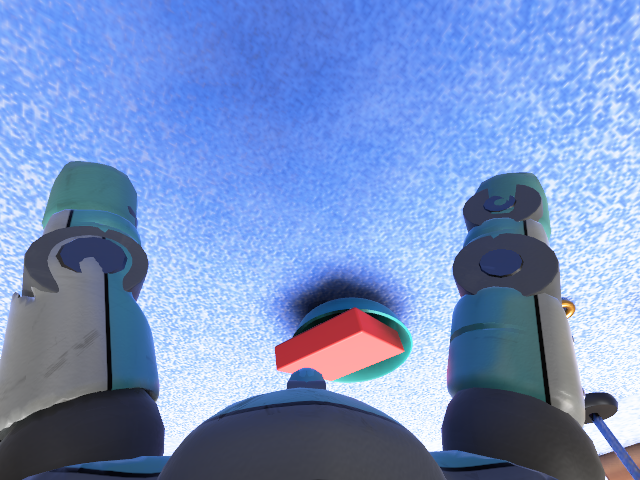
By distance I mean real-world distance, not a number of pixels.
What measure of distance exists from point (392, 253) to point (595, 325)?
25.9cm

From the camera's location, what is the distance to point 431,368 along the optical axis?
363mm

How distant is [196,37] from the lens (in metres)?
0.165

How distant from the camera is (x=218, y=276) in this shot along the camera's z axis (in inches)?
10.71

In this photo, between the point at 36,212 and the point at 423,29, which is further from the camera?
the point at 36,212

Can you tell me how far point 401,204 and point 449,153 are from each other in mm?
49

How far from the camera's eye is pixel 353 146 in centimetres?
20.2

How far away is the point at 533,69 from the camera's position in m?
0.175

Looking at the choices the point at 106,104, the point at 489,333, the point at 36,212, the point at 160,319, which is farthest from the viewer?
the point at 160,319

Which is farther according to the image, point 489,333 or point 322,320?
point 322,320

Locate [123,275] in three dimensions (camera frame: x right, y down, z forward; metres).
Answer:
(-0.047, 0.008, 0.068)

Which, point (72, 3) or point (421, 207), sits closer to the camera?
point (72, 3)

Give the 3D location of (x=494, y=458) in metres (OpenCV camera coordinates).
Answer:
(0.028, 0.036, 0.046)

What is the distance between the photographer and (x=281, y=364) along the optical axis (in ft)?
0.804

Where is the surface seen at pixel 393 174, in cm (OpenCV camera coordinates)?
(5.5, -4.9, 21.4)

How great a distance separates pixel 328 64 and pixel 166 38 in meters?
0.095

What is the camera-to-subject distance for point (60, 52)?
0.169 metres

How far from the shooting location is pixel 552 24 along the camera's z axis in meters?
0.162

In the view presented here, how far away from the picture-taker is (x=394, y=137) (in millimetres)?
198

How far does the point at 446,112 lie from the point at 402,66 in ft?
0.139

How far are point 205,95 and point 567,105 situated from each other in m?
0.235

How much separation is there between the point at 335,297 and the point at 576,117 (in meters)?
0.231

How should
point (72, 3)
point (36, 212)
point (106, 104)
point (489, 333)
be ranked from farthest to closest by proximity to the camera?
1. point (36, 212)
2. point (106, 104)
3. point (72, 3)
4. point (489, 333)
